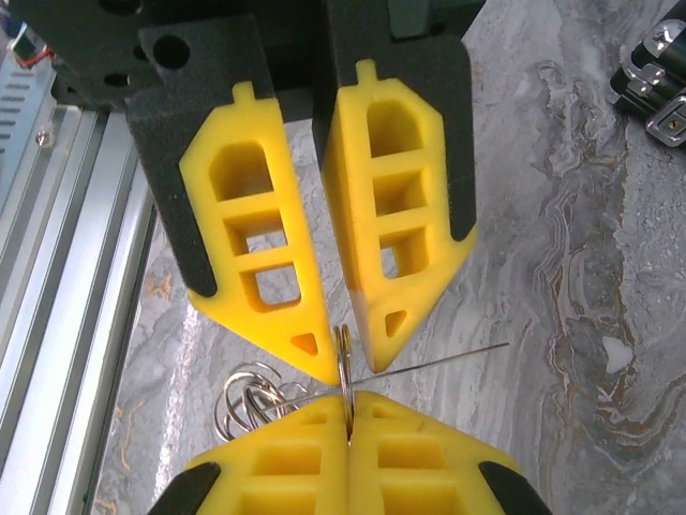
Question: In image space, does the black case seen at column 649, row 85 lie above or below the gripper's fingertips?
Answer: above

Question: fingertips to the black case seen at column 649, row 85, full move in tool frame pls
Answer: right by 20.2 cm / up by 5.8 cm / forward by 22.8 cm

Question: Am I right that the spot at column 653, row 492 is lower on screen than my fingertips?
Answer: yes

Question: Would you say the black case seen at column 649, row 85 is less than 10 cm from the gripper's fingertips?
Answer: no

